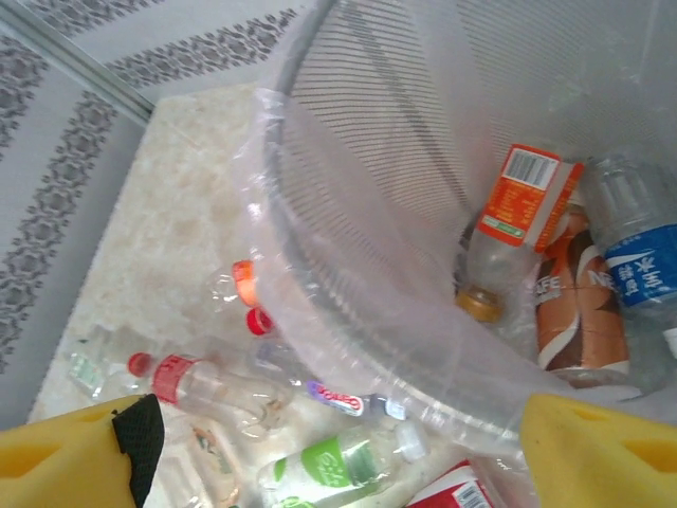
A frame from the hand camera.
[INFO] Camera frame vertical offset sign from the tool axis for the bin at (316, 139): up
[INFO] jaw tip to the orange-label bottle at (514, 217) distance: 29 centimeters
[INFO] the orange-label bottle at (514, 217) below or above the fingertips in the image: above
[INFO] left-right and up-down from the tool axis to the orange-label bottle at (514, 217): right: 14 centimeters and down: 4 centimeters
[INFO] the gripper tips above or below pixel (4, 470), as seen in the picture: above
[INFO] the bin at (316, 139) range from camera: 20 centimeters
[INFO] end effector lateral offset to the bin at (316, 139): left: 1 centimeter
